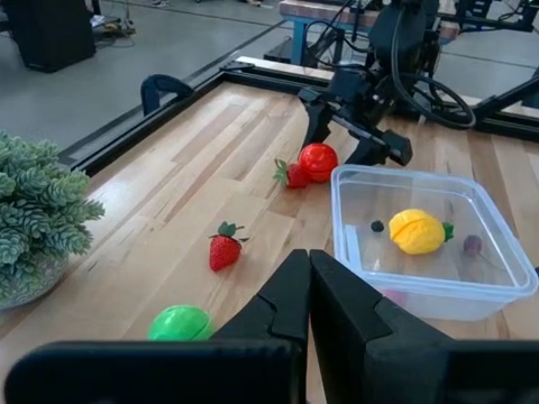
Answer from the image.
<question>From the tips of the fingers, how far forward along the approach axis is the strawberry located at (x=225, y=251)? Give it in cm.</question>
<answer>Approx. 23 cm</answer>
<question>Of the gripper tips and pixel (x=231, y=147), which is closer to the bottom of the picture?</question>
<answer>The gripper tips</answer>
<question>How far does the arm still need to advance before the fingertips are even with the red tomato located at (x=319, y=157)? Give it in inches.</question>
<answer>Approx. 15 in</answer>
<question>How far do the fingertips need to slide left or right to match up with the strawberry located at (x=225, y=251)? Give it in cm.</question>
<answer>Left by 7 cm</answer>
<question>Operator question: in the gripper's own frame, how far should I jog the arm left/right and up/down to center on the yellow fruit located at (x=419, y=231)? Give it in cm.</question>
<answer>Right by 13 cm / down by 10 cm</answer>
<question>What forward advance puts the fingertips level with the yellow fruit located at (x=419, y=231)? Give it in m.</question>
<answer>Approx. 0.25 m</answer>
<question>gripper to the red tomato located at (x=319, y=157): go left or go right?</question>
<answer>Right</answer>
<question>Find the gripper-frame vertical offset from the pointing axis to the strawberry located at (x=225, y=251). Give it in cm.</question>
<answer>Down by 11 cm</answer>
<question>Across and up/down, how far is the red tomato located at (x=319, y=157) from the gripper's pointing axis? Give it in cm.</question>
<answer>Right by 4 cm / down by 5 cm</answer>
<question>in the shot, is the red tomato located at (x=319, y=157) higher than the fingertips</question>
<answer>Yes</answer>
